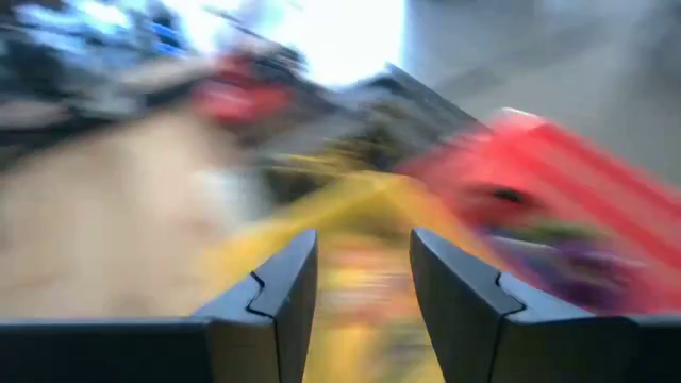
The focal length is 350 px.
### What's the camera's distance to the spot at (x=576, y=117)?
70.4 inches

### Camera-to-spot at (x=485, y=349) range?
2.6 inches

### camera to the spot at (x=567, y=253) distance pls
8.4 inches

### Estimate the distance from the camera to the spot at (x=511, y=204).
9.5 inches

### Is the spot at (x=429, y=249) nearer to the camera than the spot at (x=376, y=94), or the other way round?
The spot at (x=429, y=249)

### Any idea how far the spot at (x=511, y=204) is from the spot at (x=485, y=349)?
7.9 inches

### What is the direct line distance between the spot at (x=376, y=94) and the spot at (x=429, y=249)?
21.8 inches

### What is the depth value of the spot at (x=187, y=299)?
14.5 inches

